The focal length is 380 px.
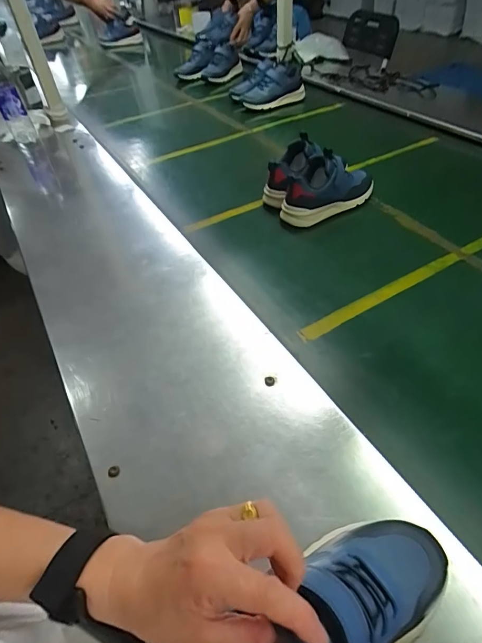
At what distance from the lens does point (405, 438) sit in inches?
17.94

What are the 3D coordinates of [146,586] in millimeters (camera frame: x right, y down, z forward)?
(-57, 161, 233)

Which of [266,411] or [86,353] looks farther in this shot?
[86,353]

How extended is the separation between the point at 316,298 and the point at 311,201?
0.671 feet

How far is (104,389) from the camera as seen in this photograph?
47.3cm

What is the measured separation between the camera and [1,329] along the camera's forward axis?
1.470 meters

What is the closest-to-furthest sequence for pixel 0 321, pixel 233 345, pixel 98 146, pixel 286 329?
pixel 233 345
pixel 286 329
pixel 98 146
pixel 0 321

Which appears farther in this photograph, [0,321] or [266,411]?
[0,321]

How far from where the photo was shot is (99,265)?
668 millimetres

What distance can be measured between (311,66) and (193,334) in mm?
1223

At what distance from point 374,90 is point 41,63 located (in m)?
0.954

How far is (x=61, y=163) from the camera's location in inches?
47.58

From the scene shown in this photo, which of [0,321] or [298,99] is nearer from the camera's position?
[298,99]

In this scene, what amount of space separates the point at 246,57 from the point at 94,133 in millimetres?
663

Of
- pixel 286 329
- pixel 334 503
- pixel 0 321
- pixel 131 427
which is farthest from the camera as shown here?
pixel 0 321

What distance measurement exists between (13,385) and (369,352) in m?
1.293

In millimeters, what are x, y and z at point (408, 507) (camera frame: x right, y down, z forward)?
(158, 175, 359)

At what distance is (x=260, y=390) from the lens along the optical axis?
45.9 centimetres

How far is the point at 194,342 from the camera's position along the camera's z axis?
1.714ft

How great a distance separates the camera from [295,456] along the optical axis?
0.402 meters

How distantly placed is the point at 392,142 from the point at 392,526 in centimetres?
102.9

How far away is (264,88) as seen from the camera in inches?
44.10

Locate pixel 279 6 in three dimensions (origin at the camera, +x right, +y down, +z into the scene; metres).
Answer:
(0.125, -1.023, 1.240)
